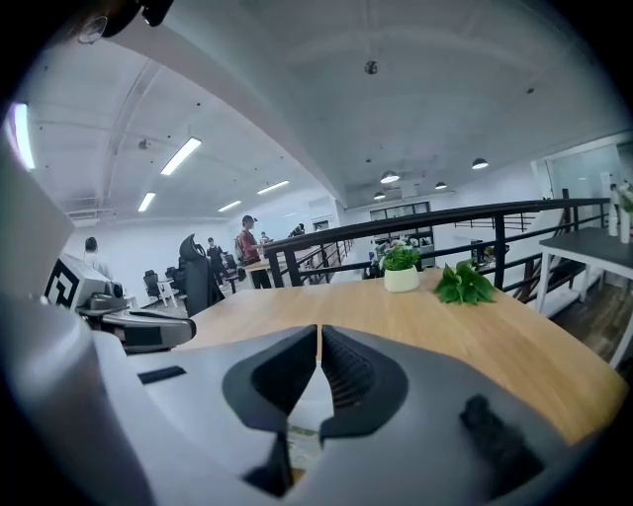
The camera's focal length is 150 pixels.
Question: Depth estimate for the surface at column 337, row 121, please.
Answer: 258.3 cm

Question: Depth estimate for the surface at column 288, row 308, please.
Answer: 53.5 cm

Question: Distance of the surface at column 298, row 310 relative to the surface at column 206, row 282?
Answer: 65.7 cm

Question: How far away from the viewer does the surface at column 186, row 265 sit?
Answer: 92.8 cm

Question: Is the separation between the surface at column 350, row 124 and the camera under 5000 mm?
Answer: yes

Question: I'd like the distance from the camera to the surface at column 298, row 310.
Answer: 50.7 cm

